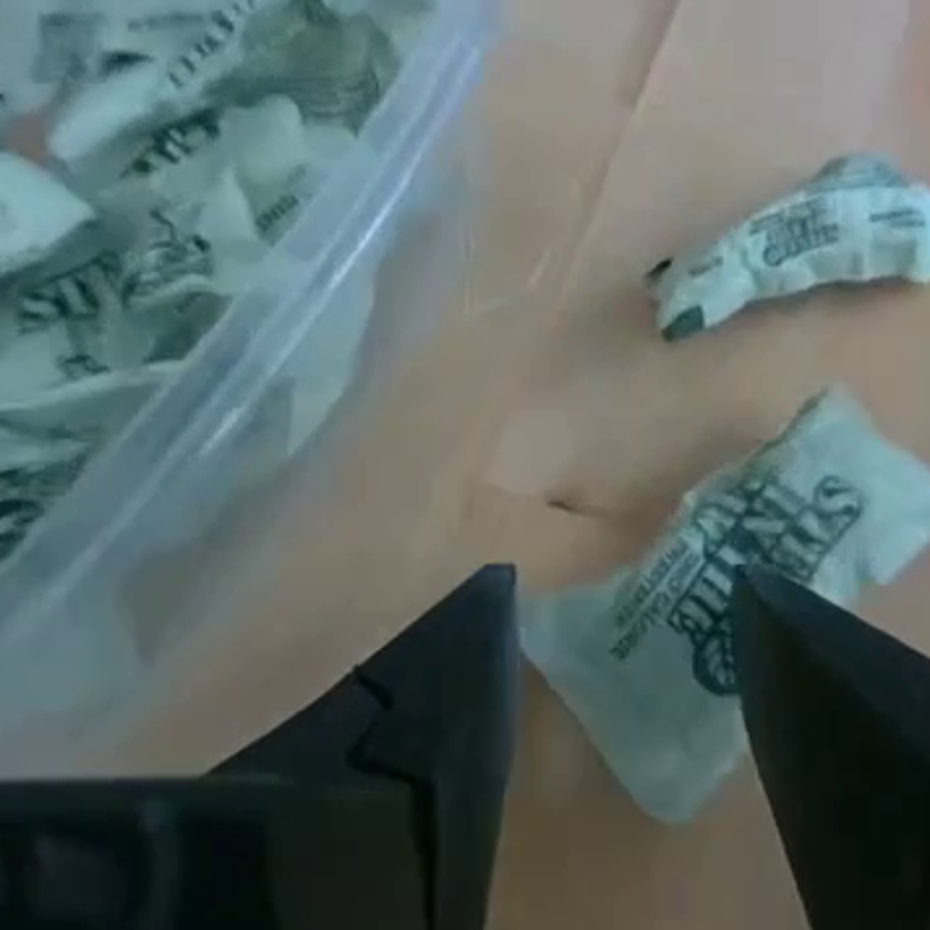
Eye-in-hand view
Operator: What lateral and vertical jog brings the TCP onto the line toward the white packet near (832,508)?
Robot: 2.6 cm to the right and 1.1 cm up
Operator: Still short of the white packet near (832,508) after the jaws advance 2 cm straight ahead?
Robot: No
